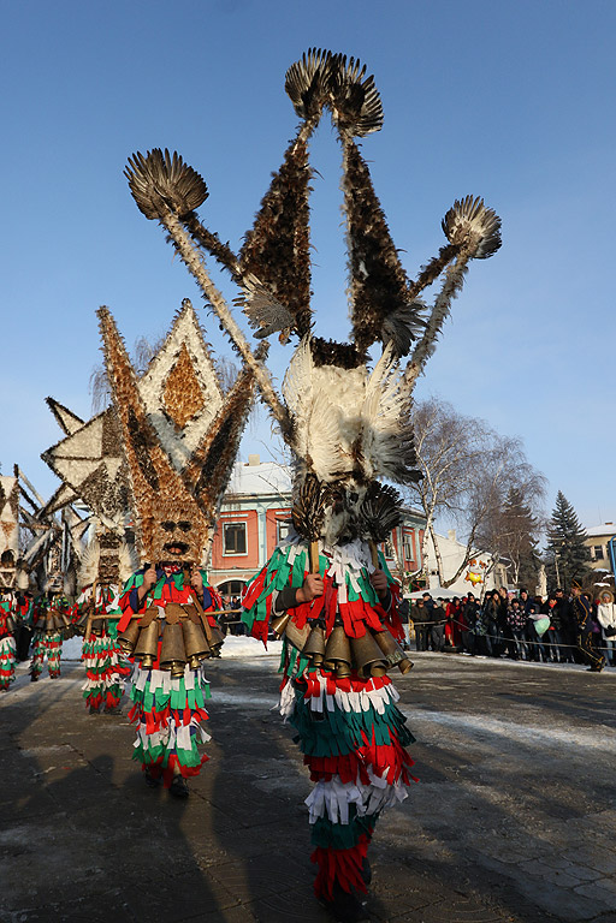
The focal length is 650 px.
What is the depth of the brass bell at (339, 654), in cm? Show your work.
Opposite edges: (338, 624), (338, 677)
Physical span: about 25.2 cm
Span in pixels = 677 - 624 = 53 px
Depth = focal length * physical span / span in pixels = 650 * 25.2 / 53 = 309.1 cm
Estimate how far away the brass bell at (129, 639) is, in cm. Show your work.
Opposite edges: (133, 617), (123, 652)
Physical span: about 29.1 cm
Span in pixels = sqrt((133 - 123)^2 + (652 - 617)^2) = 36 px
Depth = focal length * physical span / span in pixels = 650 * 29.1 / 36 = 525.4 cm
